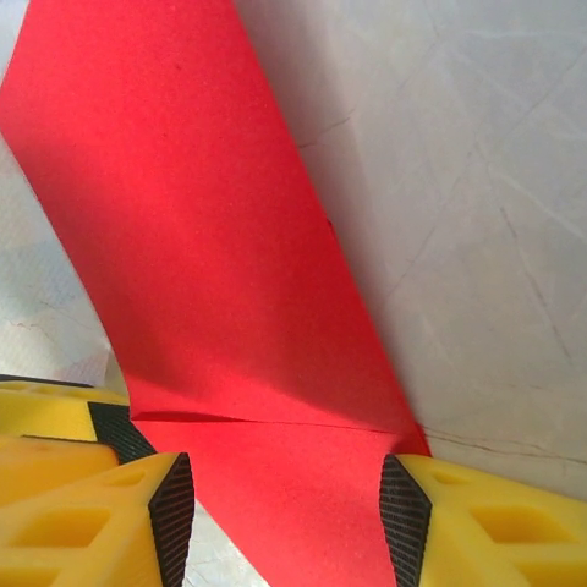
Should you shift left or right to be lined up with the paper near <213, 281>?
Left

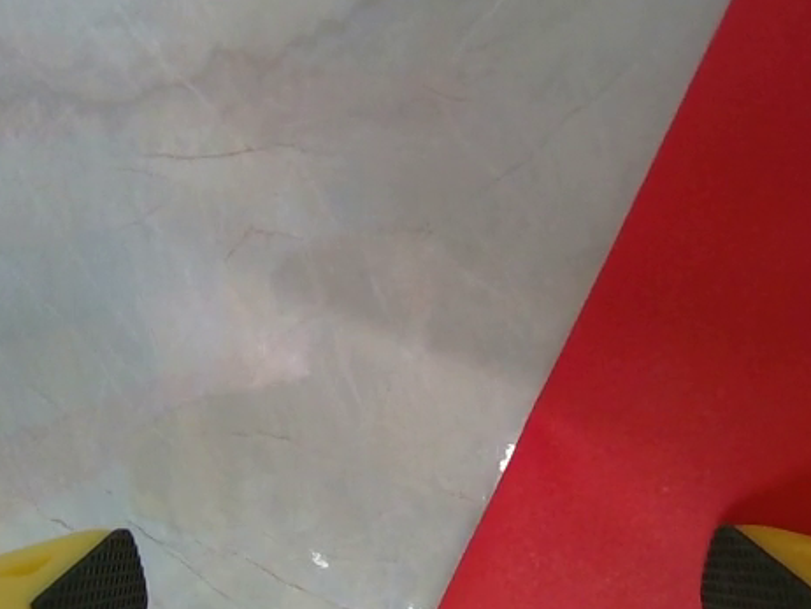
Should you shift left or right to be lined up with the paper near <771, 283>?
Right

